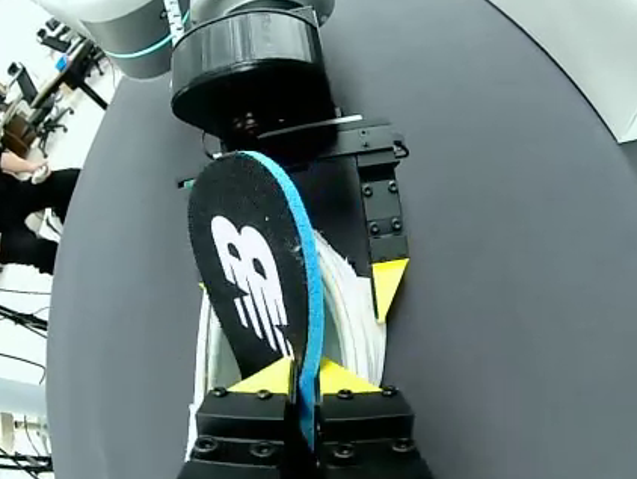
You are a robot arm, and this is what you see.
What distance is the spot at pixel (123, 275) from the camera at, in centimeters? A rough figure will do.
That's 28cm.
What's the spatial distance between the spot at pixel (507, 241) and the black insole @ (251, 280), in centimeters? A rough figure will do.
About 17cm.
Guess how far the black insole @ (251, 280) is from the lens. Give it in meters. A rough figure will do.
The camera is 0.12m from the black insole @ (251, 280).
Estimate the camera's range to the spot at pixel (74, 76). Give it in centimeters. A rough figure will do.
The depth is 111cm.
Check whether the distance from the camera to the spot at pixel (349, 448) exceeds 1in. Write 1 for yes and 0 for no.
1
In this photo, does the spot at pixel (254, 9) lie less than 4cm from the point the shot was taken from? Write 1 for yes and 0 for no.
0
